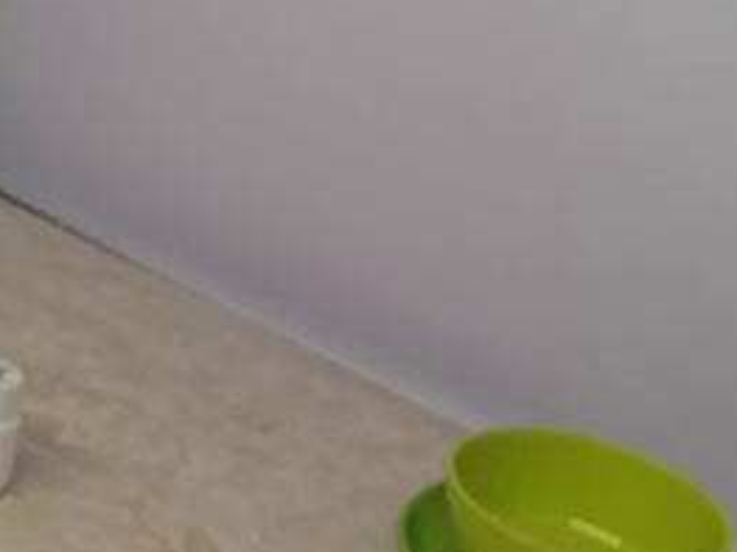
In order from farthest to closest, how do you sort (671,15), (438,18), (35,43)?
(35,43), (438,18), (671,15)

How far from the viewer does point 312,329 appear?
2.666 feet

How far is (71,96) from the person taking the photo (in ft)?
2.960

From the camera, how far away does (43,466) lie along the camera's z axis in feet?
1.914

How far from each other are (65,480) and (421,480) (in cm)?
16.6

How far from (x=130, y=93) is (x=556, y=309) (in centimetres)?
31.4

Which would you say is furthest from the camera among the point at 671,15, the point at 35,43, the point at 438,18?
the point at 35,43

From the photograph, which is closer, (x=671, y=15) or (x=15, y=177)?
(x=671, y=15)

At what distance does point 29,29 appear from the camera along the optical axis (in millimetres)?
918

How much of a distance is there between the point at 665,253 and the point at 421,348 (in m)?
0.153

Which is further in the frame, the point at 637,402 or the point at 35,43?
the point at 35,43

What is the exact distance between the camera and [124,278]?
0.807 meters

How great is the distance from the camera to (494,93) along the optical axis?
72.2 cm

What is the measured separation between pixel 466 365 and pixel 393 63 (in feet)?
0.539

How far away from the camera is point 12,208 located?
2.891 ft

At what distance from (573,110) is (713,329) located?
126 millimetres

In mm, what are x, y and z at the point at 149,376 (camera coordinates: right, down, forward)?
(-107, 49, 690)

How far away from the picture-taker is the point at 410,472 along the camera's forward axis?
25.82 inches

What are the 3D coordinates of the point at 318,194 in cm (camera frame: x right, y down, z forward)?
(-2.8, -4.5, 79.6)

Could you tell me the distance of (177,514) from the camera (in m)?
0.572

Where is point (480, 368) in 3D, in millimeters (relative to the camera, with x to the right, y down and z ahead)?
(59, 48, 749)

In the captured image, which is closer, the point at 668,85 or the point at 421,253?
the point at 668,85

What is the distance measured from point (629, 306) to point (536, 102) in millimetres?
111
